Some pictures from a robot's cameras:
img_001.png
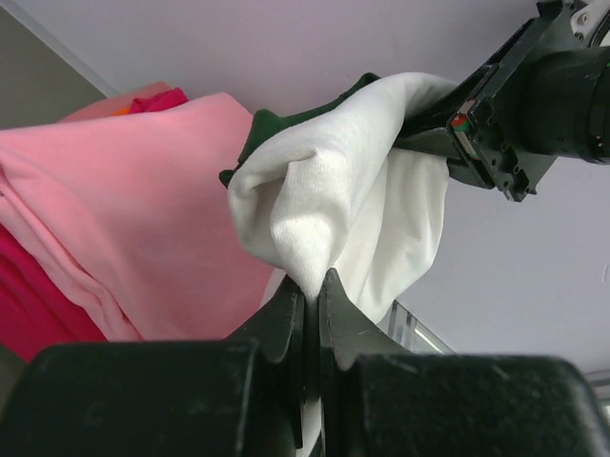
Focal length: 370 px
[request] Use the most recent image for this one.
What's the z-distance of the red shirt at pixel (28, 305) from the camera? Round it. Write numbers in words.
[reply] twenty-one centimetres
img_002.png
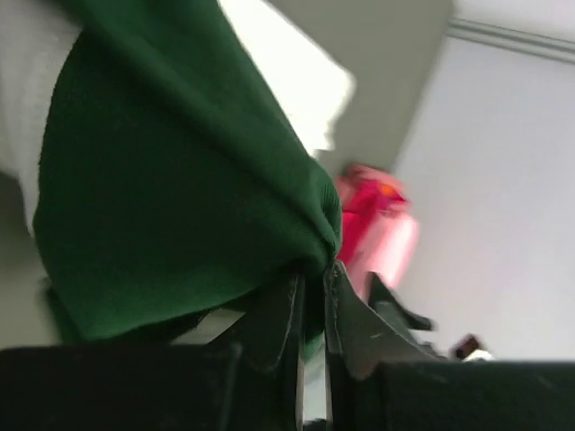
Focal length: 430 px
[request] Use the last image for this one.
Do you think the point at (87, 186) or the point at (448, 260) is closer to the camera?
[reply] the point at (87, 186)
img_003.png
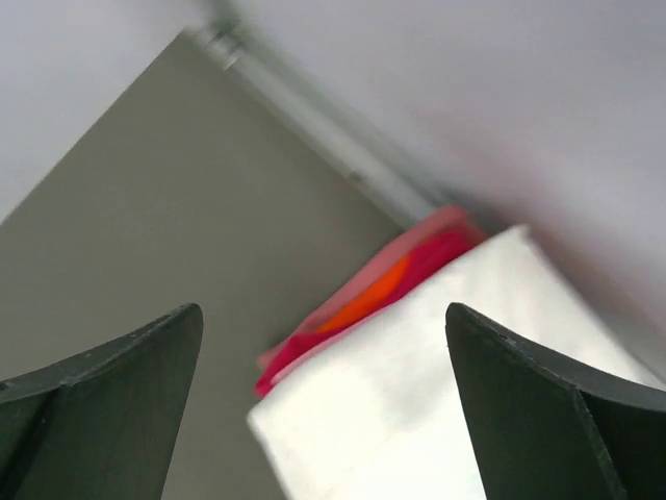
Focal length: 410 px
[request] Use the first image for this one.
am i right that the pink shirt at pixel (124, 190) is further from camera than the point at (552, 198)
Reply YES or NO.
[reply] NO
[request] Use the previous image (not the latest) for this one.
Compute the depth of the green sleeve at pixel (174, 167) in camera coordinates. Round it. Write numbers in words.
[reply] fourteen centimetres
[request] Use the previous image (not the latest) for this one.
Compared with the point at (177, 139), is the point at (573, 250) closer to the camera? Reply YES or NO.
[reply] NO
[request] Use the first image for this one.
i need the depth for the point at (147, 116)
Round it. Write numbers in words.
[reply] twenty-seven centimetres
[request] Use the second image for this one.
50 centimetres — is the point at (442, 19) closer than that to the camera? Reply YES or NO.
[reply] NO
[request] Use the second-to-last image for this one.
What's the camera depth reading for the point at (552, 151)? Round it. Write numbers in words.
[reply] seventy-eight centimetres
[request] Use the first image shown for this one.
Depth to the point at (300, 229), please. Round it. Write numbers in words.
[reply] eleven centimetres
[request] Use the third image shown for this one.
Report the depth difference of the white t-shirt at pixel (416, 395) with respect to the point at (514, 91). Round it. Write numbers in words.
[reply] eight centimetres
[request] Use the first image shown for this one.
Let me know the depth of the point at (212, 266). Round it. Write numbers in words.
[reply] twenty-five centimetres
